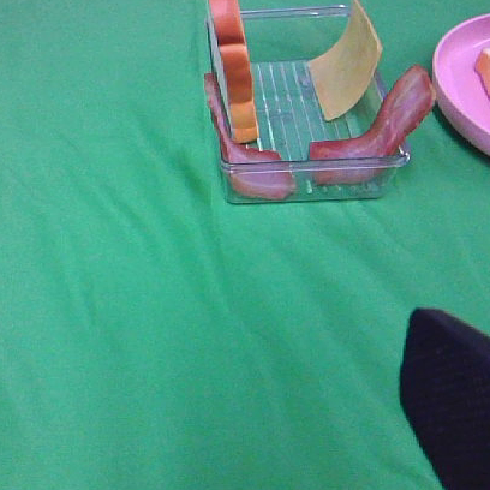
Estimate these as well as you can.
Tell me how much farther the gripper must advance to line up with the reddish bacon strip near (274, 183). It's 315 mm.
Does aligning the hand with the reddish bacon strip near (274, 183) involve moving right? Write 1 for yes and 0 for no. 1
